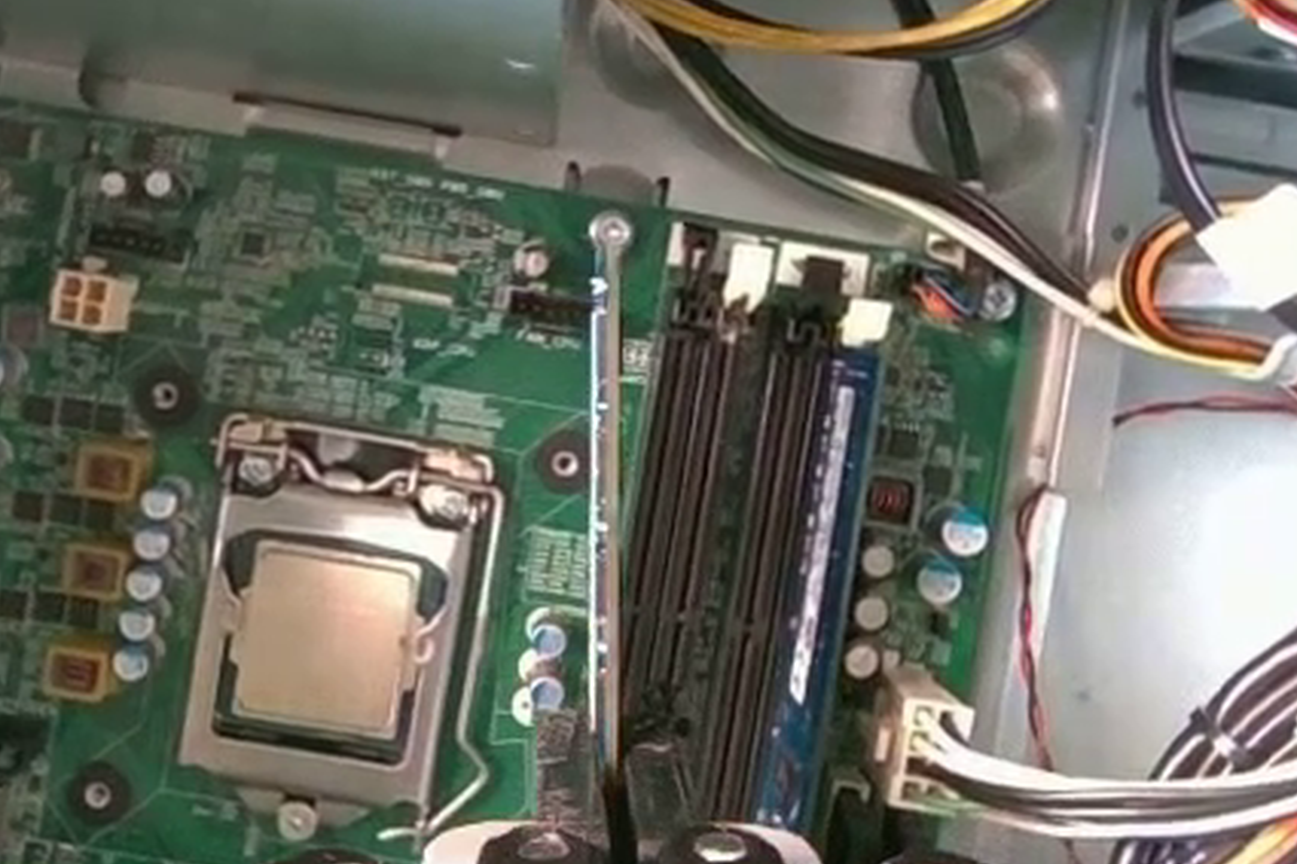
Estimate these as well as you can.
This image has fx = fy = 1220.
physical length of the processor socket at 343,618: 0.07m
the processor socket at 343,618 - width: 0.05m
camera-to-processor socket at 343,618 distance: 0.22m
